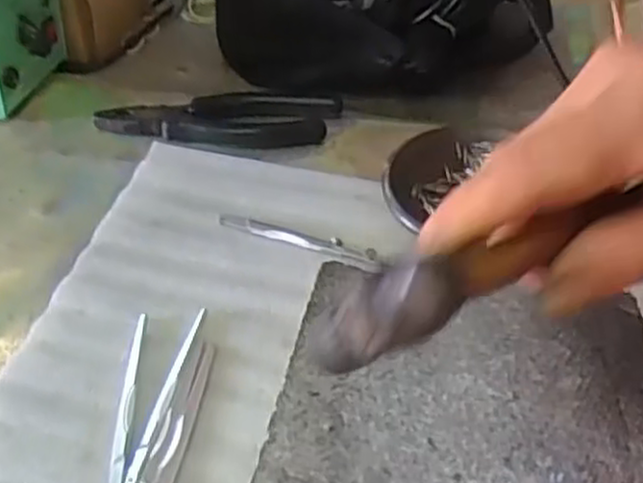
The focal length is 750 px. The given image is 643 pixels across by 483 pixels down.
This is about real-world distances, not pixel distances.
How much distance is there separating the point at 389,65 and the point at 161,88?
6.97 inches

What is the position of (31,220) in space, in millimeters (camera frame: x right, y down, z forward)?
(-184, -13, 470)

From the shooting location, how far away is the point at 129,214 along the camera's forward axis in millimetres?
459

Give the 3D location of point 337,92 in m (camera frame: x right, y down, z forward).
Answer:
(0.012, -0.112, 0.568)

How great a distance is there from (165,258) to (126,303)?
3.7cm

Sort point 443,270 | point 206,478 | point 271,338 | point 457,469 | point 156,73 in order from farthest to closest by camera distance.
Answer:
1. point 156,73
2. point 271,338
3. point 206,478
4. point 457,469
5. point 443,270

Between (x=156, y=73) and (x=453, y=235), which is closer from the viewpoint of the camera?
(x=453, y=235)

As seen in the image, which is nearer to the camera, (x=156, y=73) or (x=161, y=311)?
(x=161, y=311)

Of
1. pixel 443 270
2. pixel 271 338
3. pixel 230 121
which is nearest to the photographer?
pixel 443 270

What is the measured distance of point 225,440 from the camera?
35.2 cm

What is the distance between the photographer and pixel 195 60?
24.67 inches

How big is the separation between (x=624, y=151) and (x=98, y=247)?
329 millimetres

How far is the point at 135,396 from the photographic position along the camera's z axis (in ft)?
1.215

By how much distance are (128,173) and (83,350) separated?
0.455 ft

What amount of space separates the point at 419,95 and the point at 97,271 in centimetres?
27.1

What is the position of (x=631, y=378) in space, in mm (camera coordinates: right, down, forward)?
(127, 56, 309)

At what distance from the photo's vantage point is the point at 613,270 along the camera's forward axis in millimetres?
205

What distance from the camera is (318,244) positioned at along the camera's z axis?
0.440m

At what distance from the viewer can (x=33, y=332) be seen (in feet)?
1.310

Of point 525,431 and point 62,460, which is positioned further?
point 62,460

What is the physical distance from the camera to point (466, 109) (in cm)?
56.2

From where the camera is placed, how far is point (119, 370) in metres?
0.383

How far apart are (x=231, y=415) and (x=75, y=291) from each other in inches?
4.89
